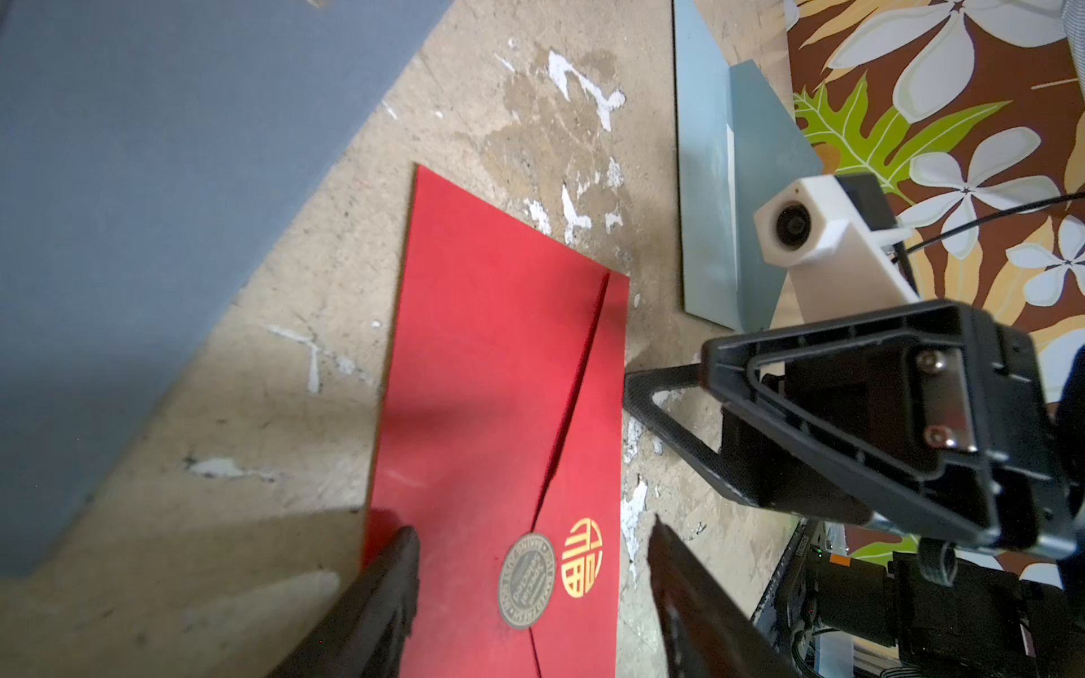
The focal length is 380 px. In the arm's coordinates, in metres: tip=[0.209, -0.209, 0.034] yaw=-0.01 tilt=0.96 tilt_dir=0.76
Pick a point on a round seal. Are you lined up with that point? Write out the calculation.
Round seal: at (526, 581)
Where the gripper would land if it went straight down: (479, 524)
Error right in the image ≈ 0.020 m
Error up in the image ≈ -0.021 m
Image right, in the arm's axes = (cos(yaw), sin(yaw)) = (cos(-0.01), sin(-0.01)) = (1.000, -0.010)
Image up, in the arm's axes = (-sin(yaw), cos(yaw)) = (0.010, 1.000)
Move = error right * image right + error up * image up = 0.020 * (1.000, -0.010) + (-0.021) * (0.010, 1.000) = (0.020, -0.021) m
Target = tip + move = (0.209, -0.209) + (0.020, -0.021) = (0.229, -0.230) m
Length of the move = sqrt(0.020^2 + (-0.021)^2) = 0.029 m
Lined up (within 0.02 m)? 0.029 >= 0.02, so no
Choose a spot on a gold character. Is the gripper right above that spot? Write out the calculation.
Gold character: at (581, 558)
Where the gripper would land if it went straight down: (479, 524)
Error right in the image ≈ 0.048 m
Error up in the image ≈ -0.023 m
Image right, in the arm's axes = (cos(yaw), sin(yaw)) = (cos(-0.01), sin(-0.01)) = (1.000, -0.010)
Image up, in the arm's axes = (-sin(yaw), cos(yaw)) = (0.010, 1.000)
Move = error right * image right + error up * image up = 0.048 * (1.000, -0.010) + (-0.023) * (0.010, 1.000) = (0.048, -0.023) m
Target = tip + move = (0.209, -0.209) + (0.048, -0.023) = (0.257, -0.232) m
Length of the move = sqrt(0.048^2 + (-0.023)^2) = 0.053 m
Lined up (within 0.02 m)? 0.053 >= 0.02, so no
